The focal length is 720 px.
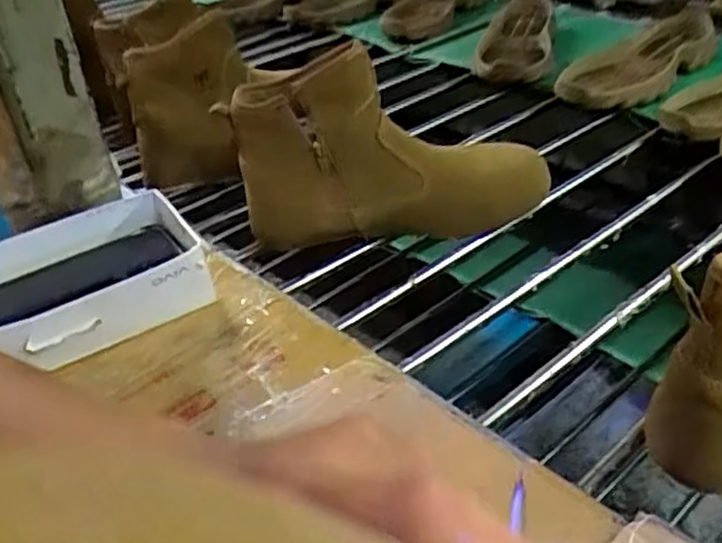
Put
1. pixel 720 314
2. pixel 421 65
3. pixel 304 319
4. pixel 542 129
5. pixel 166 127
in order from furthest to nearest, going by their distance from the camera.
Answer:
pixel 421 65 > pixel 542 129 > pixel 166 127 > pixel 304 319 > pixel 720 314

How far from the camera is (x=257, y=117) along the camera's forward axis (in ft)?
1.854

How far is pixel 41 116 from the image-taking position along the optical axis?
0.508 m

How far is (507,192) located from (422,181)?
78 millimetres

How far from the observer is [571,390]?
38.58 inches

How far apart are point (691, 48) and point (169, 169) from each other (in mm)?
652

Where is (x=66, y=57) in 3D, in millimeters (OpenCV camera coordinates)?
(-202, -147, 491)

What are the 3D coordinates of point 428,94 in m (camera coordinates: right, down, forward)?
(0.085, -0.223, 0.907)

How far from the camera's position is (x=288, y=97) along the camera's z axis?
54.0 cm

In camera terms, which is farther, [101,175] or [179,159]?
[179,159]

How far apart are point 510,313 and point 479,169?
41.1cm

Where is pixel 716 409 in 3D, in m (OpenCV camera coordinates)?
(0.177, 0.068, 0.356)

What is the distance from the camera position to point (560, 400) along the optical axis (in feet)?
3.156

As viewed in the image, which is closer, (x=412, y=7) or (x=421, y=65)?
(x=421, y=65)

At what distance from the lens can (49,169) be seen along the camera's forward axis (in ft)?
1.731

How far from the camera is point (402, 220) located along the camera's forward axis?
64.9 cm

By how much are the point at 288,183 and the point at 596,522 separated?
389 millimetres

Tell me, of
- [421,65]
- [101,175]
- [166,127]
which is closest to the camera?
[101,175]

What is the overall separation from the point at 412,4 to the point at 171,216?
69.2 cm

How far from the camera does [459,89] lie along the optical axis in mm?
909

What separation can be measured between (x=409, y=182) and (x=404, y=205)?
27 mm

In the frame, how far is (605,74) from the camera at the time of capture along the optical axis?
898 mm

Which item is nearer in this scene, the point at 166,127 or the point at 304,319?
the point at 304,319
